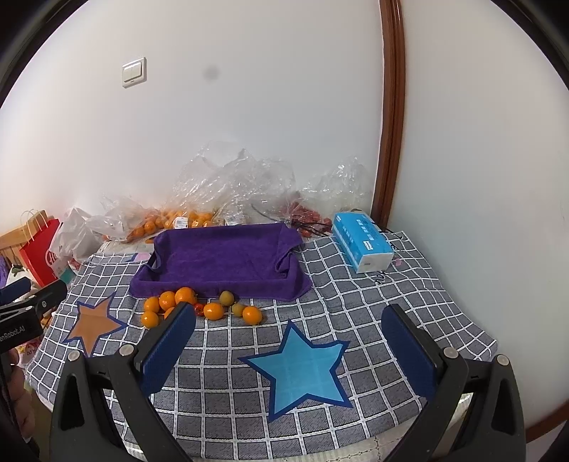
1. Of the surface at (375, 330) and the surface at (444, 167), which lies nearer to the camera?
surface at (375, 330)
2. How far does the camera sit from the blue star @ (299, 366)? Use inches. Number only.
11.3
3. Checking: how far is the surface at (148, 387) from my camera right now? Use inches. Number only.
2.2
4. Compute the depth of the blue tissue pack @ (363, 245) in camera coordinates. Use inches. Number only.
17.1
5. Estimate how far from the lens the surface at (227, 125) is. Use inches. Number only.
21.7
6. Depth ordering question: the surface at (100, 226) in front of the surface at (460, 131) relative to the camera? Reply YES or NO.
NO
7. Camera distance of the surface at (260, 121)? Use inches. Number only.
22.0
